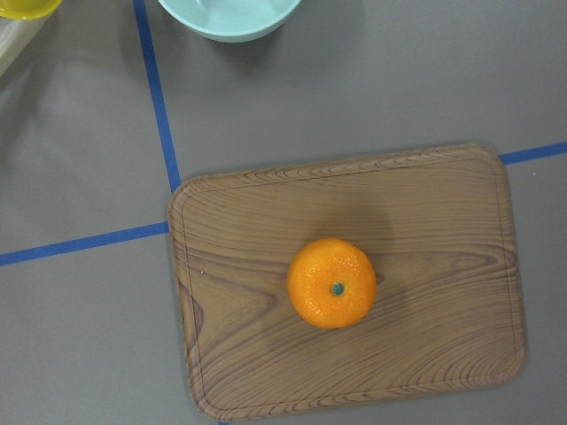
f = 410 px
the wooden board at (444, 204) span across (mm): 212
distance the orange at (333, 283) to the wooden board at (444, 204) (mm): 132
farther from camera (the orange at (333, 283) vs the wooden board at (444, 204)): wooden board
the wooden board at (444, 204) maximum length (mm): 297
